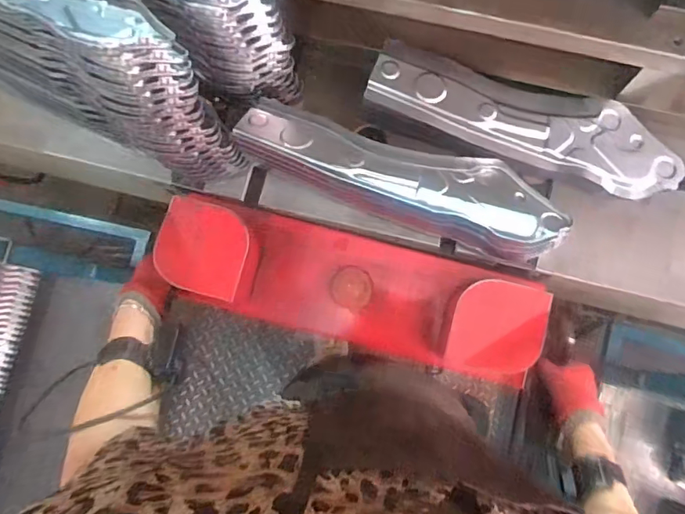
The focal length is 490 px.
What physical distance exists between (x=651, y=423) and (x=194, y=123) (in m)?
1.066

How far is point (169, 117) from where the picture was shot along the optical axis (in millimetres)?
592

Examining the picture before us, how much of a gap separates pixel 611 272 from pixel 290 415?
527 millimetres

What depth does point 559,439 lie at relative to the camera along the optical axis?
0.542 m

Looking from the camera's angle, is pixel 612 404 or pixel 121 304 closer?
pixel 121 304

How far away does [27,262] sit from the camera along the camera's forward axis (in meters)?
1.133

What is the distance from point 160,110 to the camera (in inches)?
22.64

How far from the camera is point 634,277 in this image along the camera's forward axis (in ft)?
2.192

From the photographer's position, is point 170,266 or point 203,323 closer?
point 203,323

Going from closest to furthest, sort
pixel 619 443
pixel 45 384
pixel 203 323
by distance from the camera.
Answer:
pixel 203 323 < pixel 619 443 < pixel 45 384

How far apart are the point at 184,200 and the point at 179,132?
0.336 ft

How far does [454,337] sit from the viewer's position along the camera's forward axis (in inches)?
24.47

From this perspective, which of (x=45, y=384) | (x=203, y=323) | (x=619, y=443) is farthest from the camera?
(x=45, y=384)

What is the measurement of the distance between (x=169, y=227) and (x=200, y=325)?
16.5 cm

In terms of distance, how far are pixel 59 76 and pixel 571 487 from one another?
2.398 feet

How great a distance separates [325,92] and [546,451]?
1.984 ft

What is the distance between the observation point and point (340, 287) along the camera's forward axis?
0.690m

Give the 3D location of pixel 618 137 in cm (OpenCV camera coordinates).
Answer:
(38.2, -16.5, 64.9)

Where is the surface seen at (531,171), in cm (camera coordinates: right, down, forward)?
(28.2, -12.8, 71.1)

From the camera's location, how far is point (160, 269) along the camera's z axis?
2.163ft

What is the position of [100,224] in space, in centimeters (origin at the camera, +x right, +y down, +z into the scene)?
(-58.1, -7.8, 122.6)

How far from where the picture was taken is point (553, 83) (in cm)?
69.2
